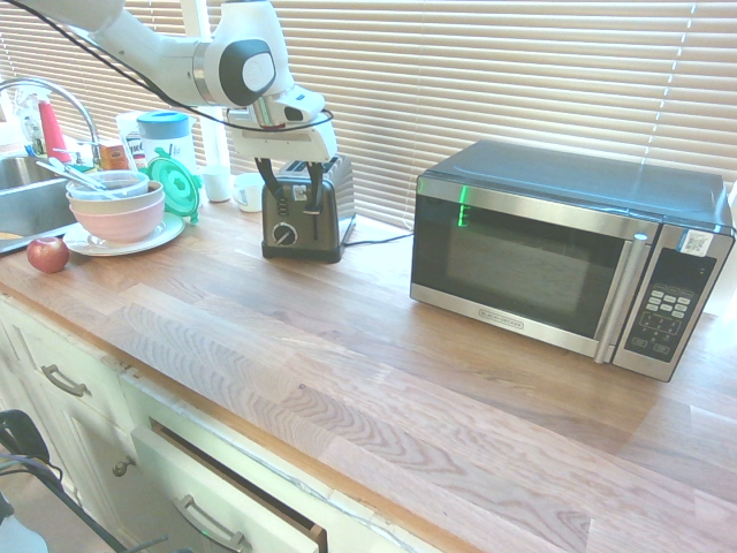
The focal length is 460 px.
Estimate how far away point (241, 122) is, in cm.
79.7
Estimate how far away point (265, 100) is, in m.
0.720
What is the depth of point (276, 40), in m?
0.680
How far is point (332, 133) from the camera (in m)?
0.767
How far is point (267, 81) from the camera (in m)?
0.659
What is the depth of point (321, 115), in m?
0.751
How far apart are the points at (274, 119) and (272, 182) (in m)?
0.158
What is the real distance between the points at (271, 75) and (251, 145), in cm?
18.4
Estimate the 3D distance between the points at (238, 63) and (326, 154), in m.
0.208
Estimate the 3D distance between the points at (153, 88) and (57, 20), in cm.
21.6
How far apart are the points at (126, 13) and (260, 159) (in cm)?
31.3
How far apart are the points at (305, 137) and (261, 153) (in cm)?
10.5
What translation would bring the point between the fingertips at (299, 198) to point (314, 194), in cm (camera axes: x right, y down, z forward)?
3.4, -0.2, -3.7
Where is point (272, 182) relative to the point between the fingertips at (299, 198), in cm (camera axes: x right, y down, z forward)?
-5.1, -2.8, -1.6
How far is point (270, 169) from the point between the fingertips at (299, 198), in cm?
7.8
